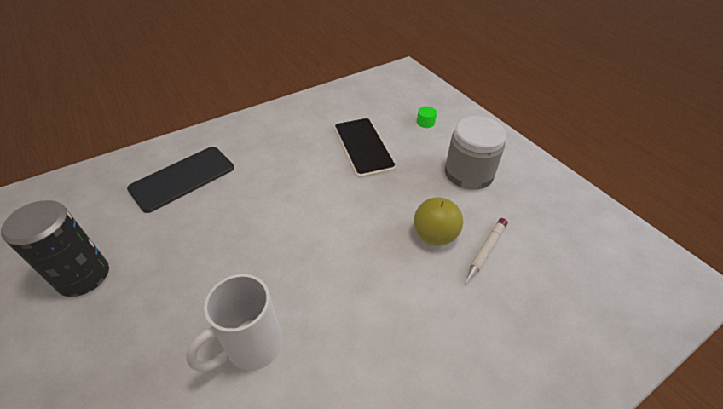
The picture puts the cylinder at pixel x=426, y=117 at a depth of 0.771 meters.
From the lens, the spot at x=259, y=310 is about 0.497 meters away.
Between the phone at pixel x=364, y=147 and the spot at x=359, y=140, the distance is 0.024 meters.
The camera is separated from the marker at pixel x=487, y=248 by 0.579 meters.
